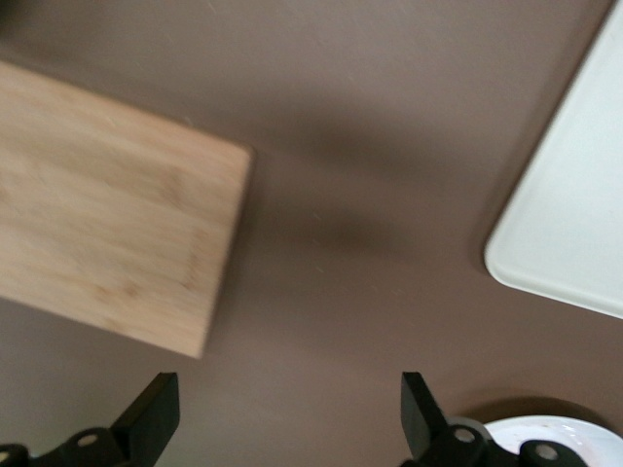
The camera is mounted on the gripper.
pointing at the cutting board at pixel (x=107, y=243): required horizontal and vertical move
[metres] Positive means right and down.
(-0.186, -0.040)
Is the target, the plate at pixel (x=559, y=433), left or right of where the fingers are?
right
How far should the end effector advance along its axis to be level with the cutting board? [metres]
0.194
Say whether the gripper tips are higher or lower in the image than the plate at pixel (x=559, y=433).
higher
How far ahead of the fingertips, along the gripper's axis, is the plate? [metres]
0.226
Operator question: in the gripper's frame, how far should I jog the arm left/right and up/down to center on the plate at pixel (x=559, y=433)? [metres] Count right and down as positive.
(0.274, 0.170)
